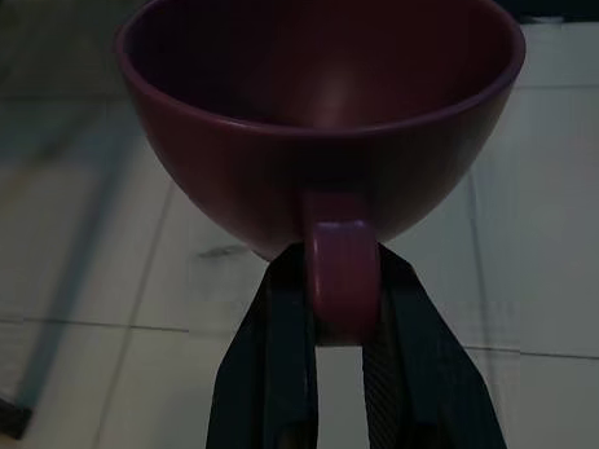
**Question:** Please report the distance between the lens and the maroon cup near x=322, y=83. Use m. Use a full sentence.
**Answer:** The range from the camera to the maroon cup near x=322, y=83 is 0.18 metres.

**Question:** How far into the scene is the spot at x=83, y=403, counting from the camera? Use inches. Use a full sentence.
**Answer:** The camera is separated from the spot at x=83, y=403 by 31 inches.

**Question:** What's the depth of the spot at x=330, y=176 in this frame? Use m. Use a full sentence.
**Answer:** From where the picture was taken, the spot at x=330, y=176 is about 0.09 metres away.

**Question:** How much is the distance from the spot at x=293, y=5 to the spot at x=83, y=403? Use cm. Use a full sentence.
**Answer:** Measured in 3D, the distance from the spot at x=293, y=5 to the spot at x=83, y=403 is 79 centimetres.

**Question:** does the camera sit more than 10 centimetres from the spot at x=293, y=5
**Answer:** Yes.

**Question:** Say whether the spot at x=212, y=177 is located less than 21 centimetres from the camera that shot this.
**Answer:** Yes.

